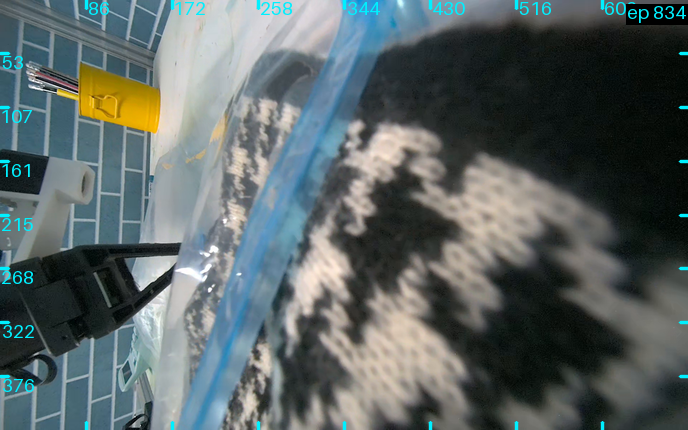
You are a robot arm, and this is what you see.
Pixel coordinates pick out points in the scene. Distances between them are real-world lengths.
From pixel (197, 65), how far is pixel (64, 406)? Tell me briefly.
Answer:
The 3D distance between pixel (197, 65) and pixel (64, 406) comes to 74.9 cm.
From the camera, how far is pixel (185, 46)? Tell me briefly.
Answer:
The z-distance from the camera to pixel (185, 46) is 36.7 cm.
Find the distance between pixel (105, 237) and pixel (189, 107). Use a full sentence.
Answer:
The real-world distance between pixel (105, 237) and pixel (189, 107) is approximately 46.7 cm.
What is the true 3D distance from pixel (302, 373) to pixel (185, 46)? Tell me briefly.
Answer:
The estimated distance from pixel (185, 46) to pixel (302, 373) is 47.2 cm.
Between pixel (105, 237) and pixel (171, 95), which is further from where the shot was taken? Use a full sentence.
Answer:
Seen from the camera, of pixel (171, 95) and pixel (105, 237) the further one is pixel (105, 237).
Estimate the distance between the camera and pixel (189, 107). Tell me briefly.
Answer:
The camera sees pixel (189, 107) at a depth of 34.2 cm.
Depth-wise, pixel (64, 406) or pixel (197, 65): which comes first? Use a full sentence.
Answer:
Of pixel (64, 406) and pixel (197, 65), the shallower in depth is pixel (197, 65).
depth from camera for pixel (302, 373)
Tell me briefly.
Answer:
Measured from the camera, pixel (302, 373) is 7.5 cm away.
